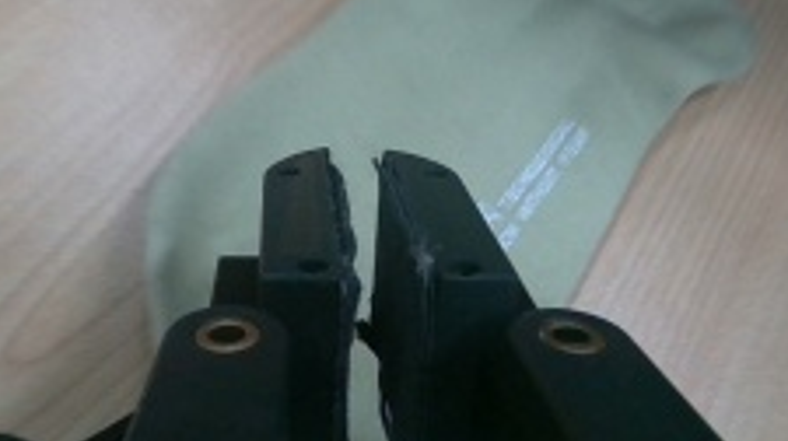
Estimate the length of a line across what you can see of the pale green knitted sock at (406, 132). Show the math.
Physical size ≈ 7.8 cm
Edges: (304, 42), (577, 282)
Size in the image = √((577 - 304)² + (282 - 42)²) = 363 px
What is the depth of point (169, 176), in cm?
15.1
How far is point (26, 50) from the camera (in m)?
0.16
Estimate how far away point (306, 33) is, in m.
0.18
